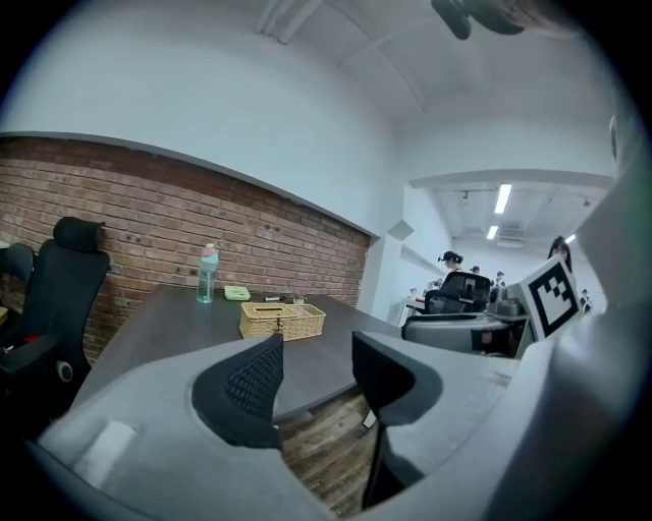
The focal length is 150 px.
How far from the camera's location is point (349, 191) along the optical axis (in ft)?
4.03

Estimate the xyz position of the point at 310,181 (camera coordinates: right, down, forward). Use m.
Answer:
(-0.093, -0.521, 0.978)

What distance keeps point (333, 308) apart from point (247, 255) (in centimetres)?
66.2

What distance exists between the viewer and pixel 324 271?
1.32 metres

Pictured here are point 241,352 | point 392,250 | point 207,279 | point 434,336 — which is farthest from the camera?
point 392,250

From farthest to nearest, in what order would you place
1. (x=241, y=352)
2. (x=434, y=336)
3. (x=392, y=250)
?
(x=392, y=250)
(x=434, y=336)
(x=241, y=352)

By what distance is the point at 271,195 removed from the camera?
0.96 m

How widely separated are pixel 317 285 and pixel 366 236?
2.571 feet

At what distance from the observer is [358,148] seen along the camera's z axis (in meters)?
1.24

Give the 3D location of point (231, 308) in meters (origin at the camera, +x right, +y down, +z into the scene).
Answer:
(-0.428, 0.237, 0.634)

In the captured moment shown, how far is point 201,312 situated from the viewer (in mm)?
502

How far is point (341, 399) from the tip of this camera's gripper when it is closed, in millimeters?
356

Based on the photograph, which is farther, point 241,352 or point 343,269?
point 343,269

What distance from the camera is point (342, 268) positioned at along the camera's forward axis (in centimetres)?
146.6

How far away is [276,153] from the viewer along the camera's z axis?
80.6cm

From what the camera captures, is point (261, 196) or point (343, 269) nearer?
point (261, 196)

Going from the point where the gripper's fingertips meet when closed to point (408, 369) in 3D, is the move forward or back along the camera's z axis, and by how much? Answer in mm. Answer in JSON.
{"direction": "back", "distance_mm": 60}

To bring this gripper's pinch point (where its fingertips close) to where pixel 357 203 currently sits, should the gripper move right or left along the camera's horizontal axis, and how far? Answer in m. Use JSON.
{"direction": "right", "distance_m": 0.285}

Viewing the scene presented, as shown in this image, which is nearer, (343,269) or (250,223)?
(250,223)

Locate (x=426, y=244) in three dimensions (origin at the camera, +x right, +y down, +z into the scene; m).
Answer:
(2.008, -0.263, 2.684)

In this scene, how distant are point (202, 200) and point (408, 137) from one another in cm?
234.1

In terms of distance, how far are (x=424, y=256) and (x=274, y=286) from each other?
2.80m

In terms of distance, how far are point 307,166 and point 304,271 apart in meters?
0.77

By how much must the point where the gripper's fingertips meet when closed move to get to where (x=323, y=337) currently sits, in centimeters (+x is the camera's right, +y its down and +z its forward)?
(-1.0, 26.9, 47.3)

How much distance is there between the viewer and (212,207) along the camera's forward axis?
0.75 metres

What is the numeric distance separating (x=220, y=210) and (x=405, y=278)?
8.438ft

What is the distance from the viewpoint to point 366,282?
5.367 ft
